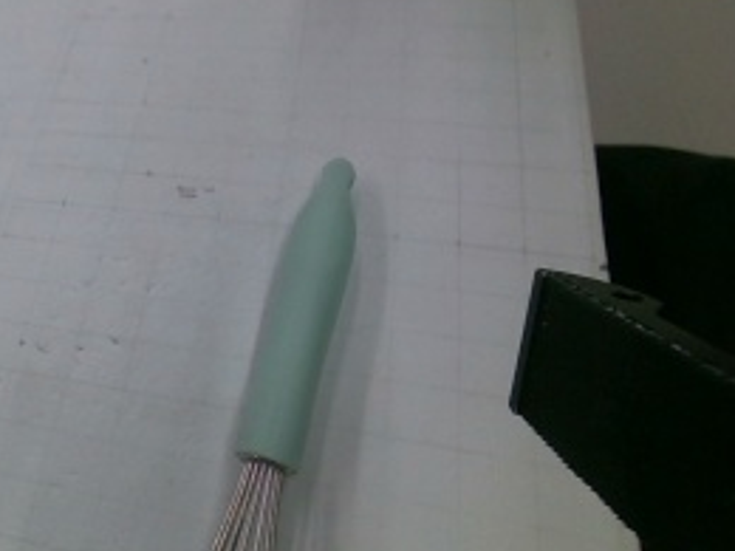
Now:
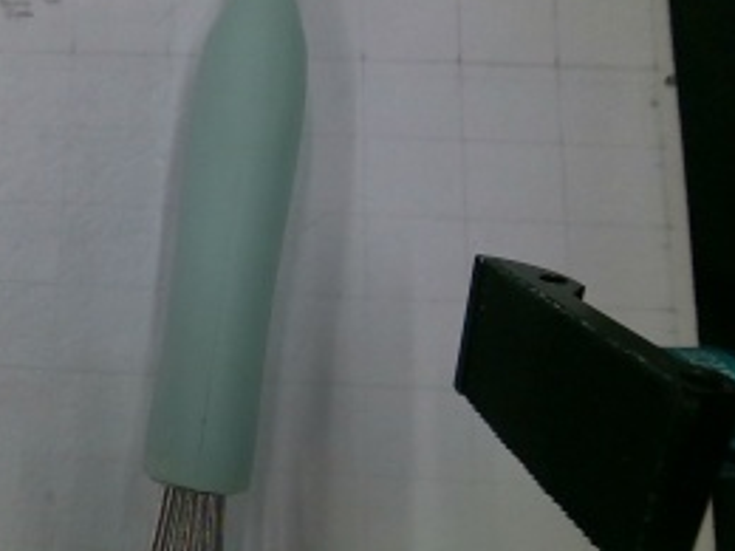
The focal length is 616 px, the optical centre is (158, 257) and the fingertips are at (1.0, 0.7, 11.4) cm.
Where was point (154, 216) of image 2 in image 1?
[256, 316]
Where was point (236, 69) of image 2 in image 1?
[311, 232]
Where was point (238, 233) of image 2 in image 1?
[305, 320]
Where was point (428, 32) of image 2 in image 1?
[439, 225]
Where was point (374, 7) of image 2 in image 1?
[404, 208]
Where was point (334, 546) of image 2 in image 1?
[356, 540]
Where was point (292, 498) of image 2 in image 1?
[330, 502]
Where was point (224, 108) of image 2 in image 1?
[303, 253]
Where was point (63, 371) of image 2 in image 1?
[189, 402]
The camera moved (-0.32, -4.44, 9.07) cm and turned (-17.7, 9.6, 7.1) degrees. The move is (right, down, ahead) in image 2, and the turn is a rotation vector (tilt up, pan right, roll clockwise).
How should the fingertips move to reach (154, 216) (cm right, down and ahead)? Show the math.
Match in image 1: (256, 316)
Lens distortion: small
With the camera's turn undone = (256, 316) rotated by (17.7, -9.6, -7.1) degrees = (147, 118)
Parallax in y = 118 - 216 = -98 px
Pixels from centre = 118 - 257 = -139 px
Depth = (focal length * move down - pixels from centre * move ahead) / parallax = (616 * (-4.44) - (-139) * 9.07) / (-98) = (-2735.04 - (-1260.73)) / (-98) = -1474.31 / (-98) = 15.0 cm
Right of the camera = (x - centre x) * depth / focal length = (154 - 158) * 15.0 / 616 = -0.1 cm
Down from the camera = (y - centre y) * depth / focal length = (216 - 257) * 15.0 / 616 = -1.0 cm
Offset = (right, down, depth) - fingertips = (-0.1, -1.0, 15.0) - (1.0, 0.7, 11.4) = (-1.1, -1.7, 3.6) cm
If I closed now, would that point be between the fingertips? no
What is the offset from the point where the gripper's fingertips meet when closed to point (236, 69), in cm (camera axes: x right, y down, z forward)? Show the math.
Match in image 1: (311, 232)
Lens distortion: small
With the camera's turn undone = (311, 232) rotated by (17.7, -9.6, -7.1) degrees = (194, 22)
Parallax in y = 22 - 69 = -47 px
Pixels from centre = 22 - 257 = -235 px
Depth = (focal length * move down - pixels from centre * move ahead) / parallax = (616 * (-4.44) - (-235) * 9.07) / (-47) = (-2735.04 - (-2131.45)) / (-47) = -603.59 / (-47) = 12.8 cm
Right of the camera = (x - centre x) * depth / focal length = (236 - 158) * 12.8 / 616 = 1.6 cm
Down from the camera = (y - centre y) * depth / focal length = (69 - 257) * 12.8 / 616 = -3.9 cm
Offset = (right, down, depth) - fingertips = (1.6, -3.9, 12.8) - (1.0, 0.7, 11.4) = (0.6, -4.6, 1.4) cm
If I closed now, would that point be between the fingertips? no
